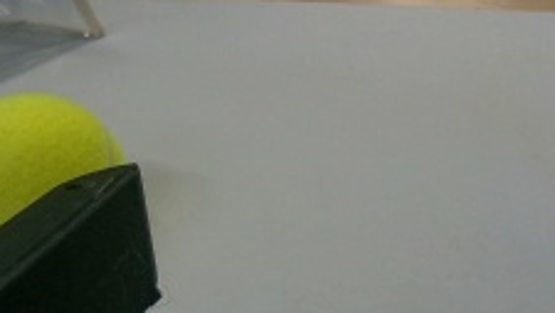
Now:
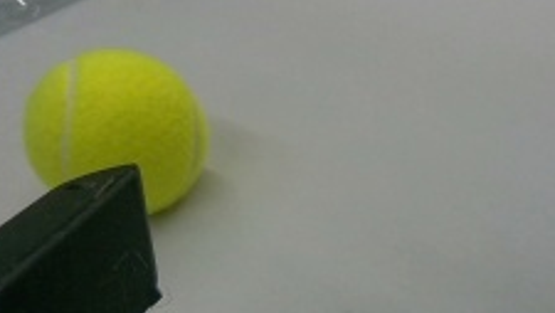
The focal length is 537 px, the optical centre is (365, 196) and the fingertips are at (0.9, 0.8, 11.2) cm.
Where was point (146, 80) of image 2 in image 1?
[58, 117]
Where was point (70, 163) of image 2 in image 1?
out of view
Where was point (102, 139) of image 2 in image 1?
[11, 172]
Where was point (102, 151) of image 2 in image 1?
[12, 184]
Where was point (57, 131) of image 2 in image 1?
out of view
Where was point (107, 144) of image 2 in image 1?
[16, 176]
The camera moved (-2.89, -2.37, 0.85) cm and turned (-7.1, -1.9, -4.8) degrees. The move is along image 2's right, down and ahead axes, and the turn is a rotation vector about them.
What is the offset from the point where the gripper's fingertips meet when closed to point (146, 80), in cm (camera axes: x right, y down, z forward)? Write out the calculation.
In image 1: (58, 117)
Lens distortion: small
Corrected for the turn = (58, 117) rotated by (7.1, 1.9, 4.8) degrees = (83, 24)
Disparity in x = 83 − 146 = -63 px
Pixels from centre = 83 − 365 = -282 px
Depth = (focal length × move right − pixels from centre × move ahead) / disparity = (537 × (-2.89) − (-282) × 0.85) / (-63) = (-1551.93 − (-239.7)) / (-63) = -1312.23 / (-63) = 20.8 cm
Right of the camera = (x − centre x) × depth / focal length = (146 − 365) × 20.8 / 537 = -8.5 cm
Down from the camera = (y − centre y) × depth / focal length = (80 − 196) × 20.8 / 537 = -4.5 cm
Offset = (right, down, depth) − fingertips = (-8.5, -4.5, 20.8) − (0.9, 0.8, 11.2) = (-9.4, -5.3, 9.6) cm
Would closing now pinch that exact spot? no
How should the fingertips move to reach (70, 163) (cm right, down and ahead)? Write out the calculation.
In image 1: out of view, so can't triangulate
Depth ≈ 19.1 cm
Right of the camera = (x − centre x) × depth / focal length = (70 − 365) × 19.1 / 537 = -10.5 cm
Down from the camera = (y − centre y) × depth / focal length = (163 − 196) × 19.1 / 537 = -1.2 cm
Offset = (right, down, depth) − fingertips = (-10.5, -1.2, 19.1) − (0.9, 0.8, 11.2) = (-11.4, -2.0, 7.9) cm
Would closing now pinch that exact spot? no
